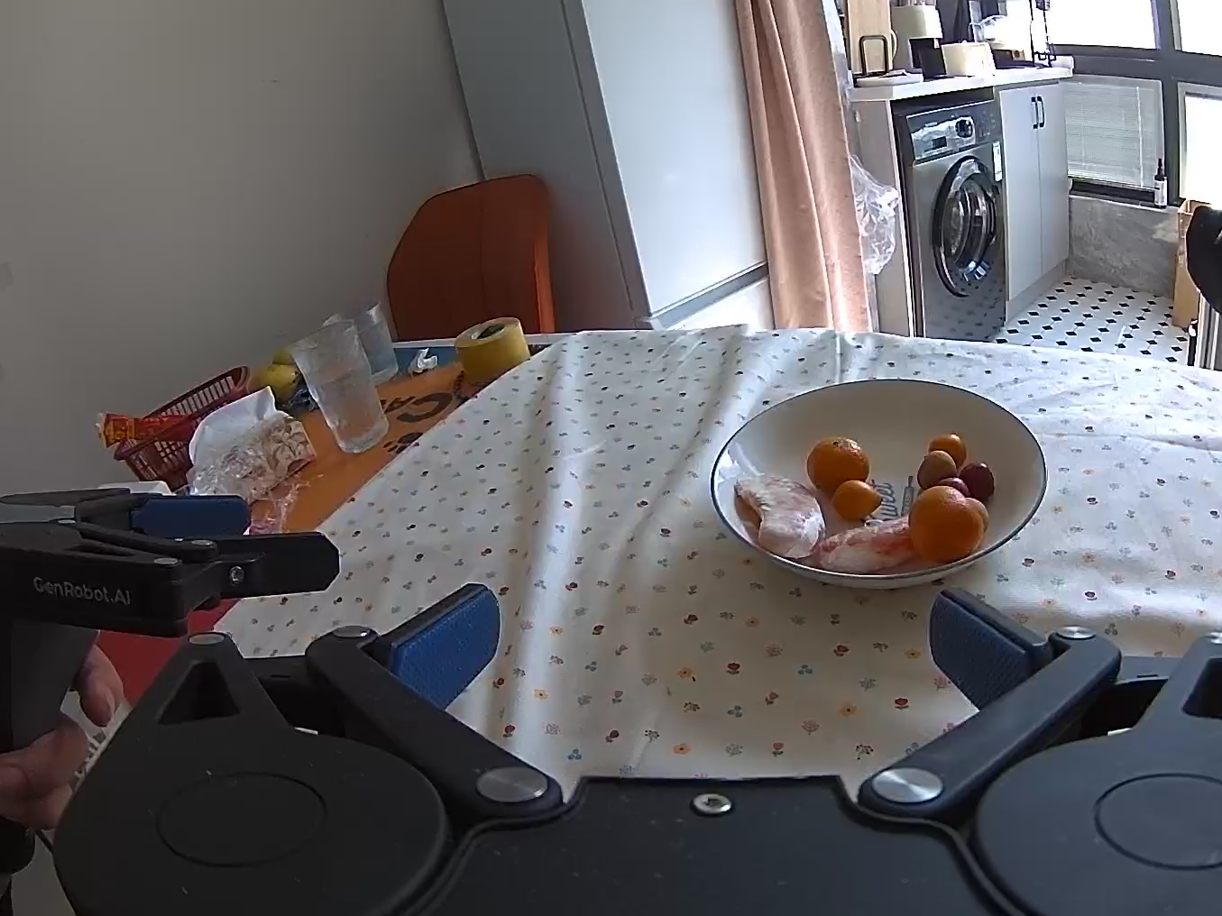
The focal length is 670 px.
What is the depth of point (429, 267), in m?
1.350
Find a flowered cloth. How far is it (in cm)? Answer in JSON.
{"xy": [602, 466], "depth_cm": 52.4}
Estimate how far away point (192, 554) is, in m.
0.147
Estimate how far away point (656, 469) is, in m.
0.511
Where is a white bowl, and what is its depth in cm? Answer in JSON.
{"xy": [1008, 421], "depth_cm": 41.4}
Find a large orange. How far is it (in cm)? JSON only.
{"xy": [947, 525], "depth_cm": 32.4}
